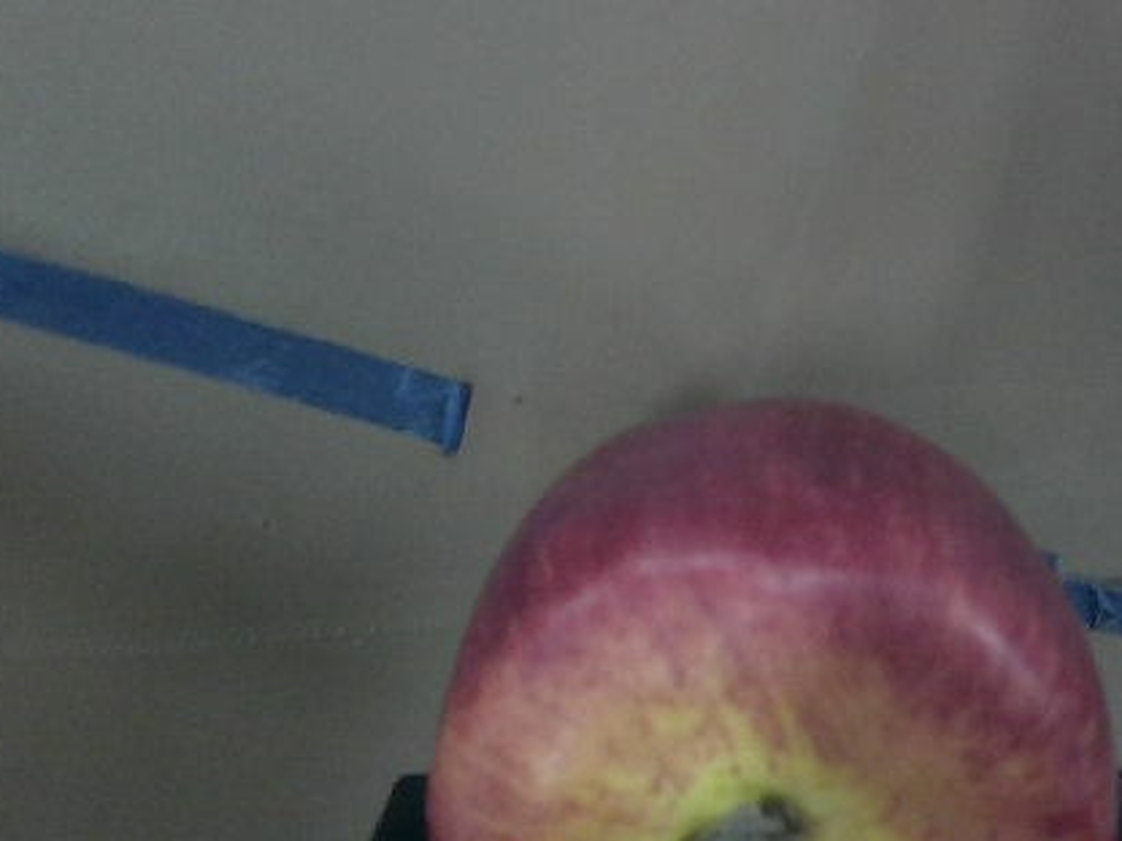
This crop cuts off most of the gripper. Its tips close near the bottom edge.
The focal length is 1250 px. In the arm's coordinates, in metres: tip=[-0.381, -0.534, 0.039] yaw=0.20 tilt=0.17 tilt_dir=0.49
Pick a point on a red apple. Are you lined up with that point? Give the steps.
Red apple: pixel (774, 753)
Spot straight below the gripper: (756, 822)
Gap right in the picture ≈ -0.006 m
Gap up in the picture ≈ 0.023 m
Picture right, in the arm's axes = (cos(yaw), sin(yaw)) = (cos(0.20), sin(0.20)) = (0.980, 0.199)
Picture up, in the arm's axes = (-sin(yaw), cos(yaw)) = (-0.199, 0.980)
Move = gap right × picture right + gap up × picture up = -0.006 × (0.980, 0.199) + 0.023 × (-0.199, 0.980) = (-0.010, 0.021) m
Target = tip + move = (-0.381, -0.534) + (-0.010, 0.021) = (-0.391, -0.513) m
Length of the move = √((-0.010)² + 0.021²) = 0.023 m
Lined up (within 0.02 m)? 0.023 ≥ 0.02, so no
